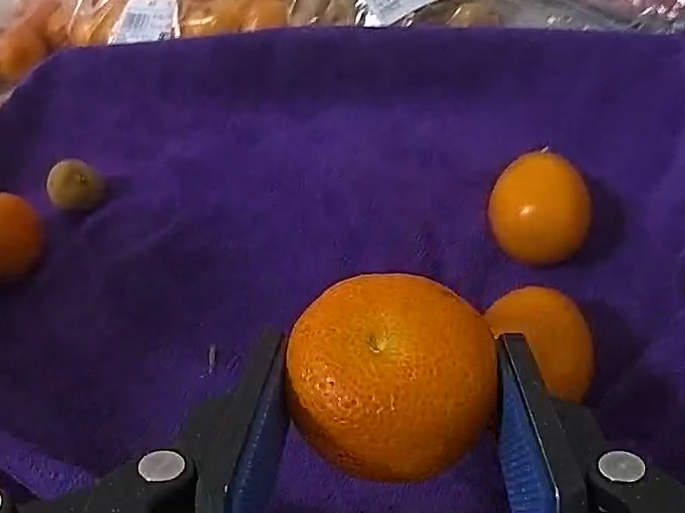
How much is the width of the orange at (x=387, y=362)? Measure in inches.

The estimated width of the orange at (x=387, y=362) is 1.4 in.

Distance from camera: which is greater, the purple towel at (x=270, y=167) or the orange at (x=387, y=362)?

Between the purple towel at (x=270, y=167) and the orange at (x=387, y=362), the one lying at greater depth is the purple towel.

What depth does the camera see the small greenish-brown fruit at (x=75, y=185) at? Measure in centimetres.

Measured from the camera, the small greenish-brown fruit at (x=75, y=185) is 23.8 cm away.

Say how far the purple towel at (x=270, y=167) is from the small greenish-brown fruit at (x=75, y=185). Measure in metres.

The vector from the purple towel at (x=270, y=167) to the small greenish-brown fruit at (x=75, y=185) has a length of 0.085 m.

